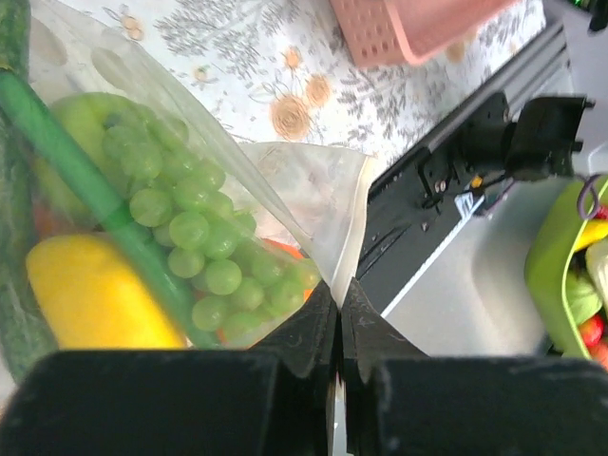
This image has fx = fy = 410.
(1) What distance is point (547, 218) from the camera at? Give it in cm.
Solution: approx. 65.3 cm
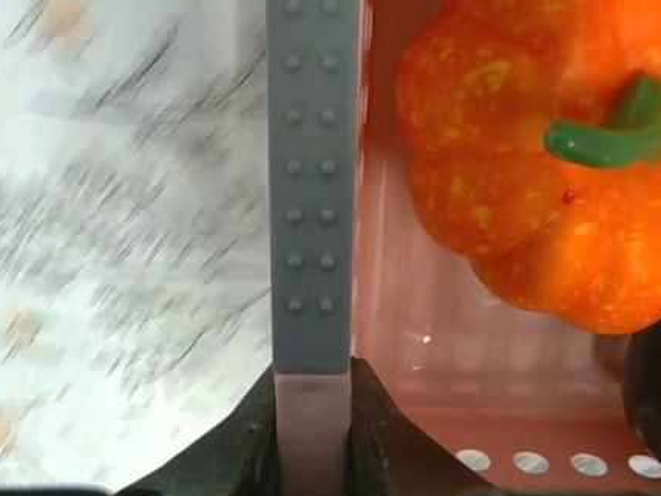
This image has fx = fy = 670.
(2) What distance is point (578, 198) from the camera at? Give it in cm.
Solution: approx. 11.3 cm
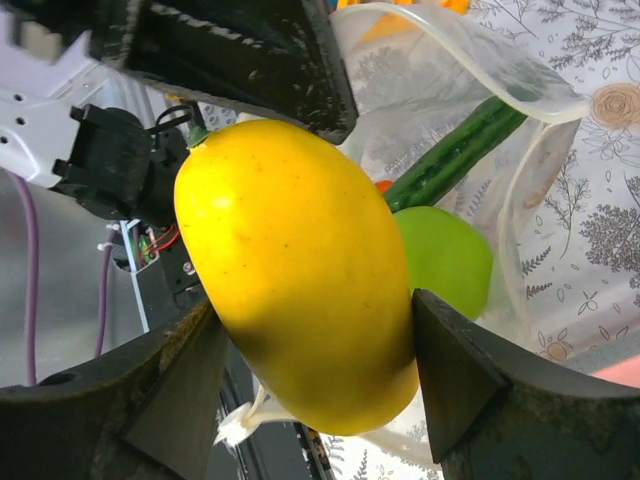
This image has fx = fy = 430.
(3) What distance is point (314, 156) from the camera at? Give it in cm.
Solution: approx. 11.0 cm
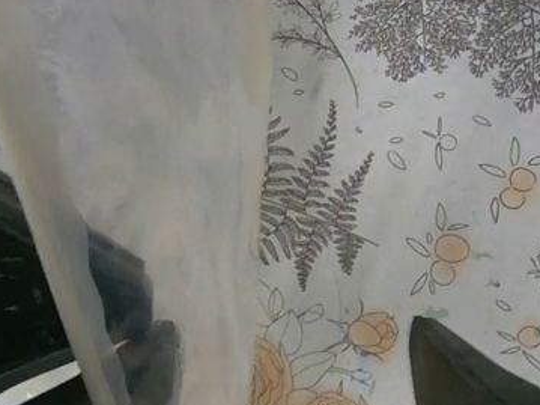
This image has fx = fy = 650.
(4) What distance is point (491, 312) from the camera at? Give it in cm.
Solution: approx. 23.7 cm
